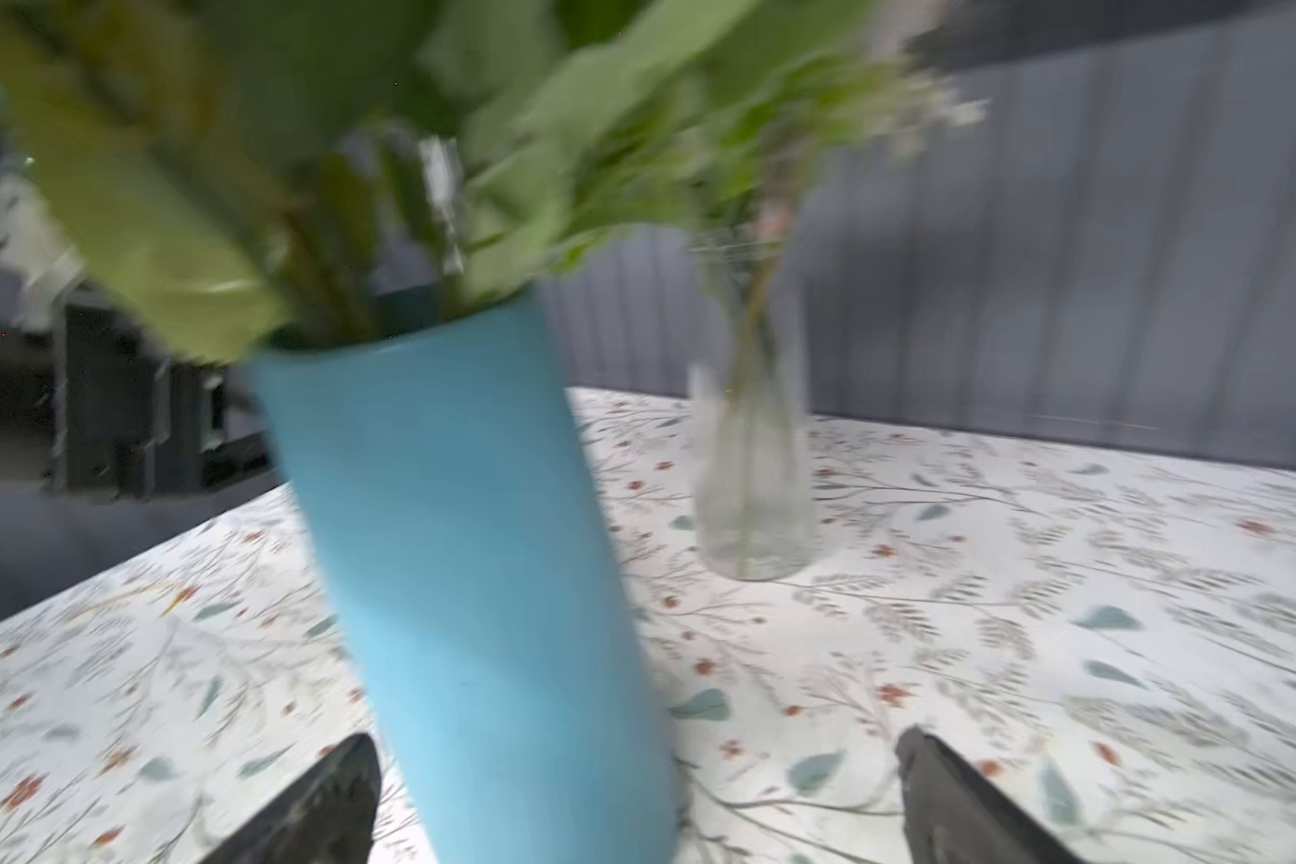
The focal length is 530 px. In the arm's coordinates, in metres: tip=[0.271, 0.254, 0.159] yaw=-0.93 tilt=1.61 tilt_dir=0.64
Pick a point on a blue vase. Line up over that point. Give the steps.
Blue vase: pixel (426, 438)
Where the gripper would land: below the picture
Error right in the picture ≈ -0.042 m
Error up in the picture ≈ 0.045 m
Picture right, in the arm's axes = (cos(yaw), sin(yaw)) = (cos(-0.93), sin(-0.93)) = (0.598, -0.802)
Picture up, in the arm's axes = (-sin(yaw), cos(yaw)) = (0.802, 0.598)
Move = error right × picture right + error up × picture up = -0.042 × (0.598, -0.802) + 0.045 × (0.802, 0.598) = (0.011, 0.061) m
Target = tip + move = (0.271, 0.254) + (0.011, 0.061) = (0.282, 0.315) m
Distance to move = √(0.011² + 0.061²) = 0.062 m
Lined up to begin with (within 0.02 m)? 0.062 ≥ 0.02, so no
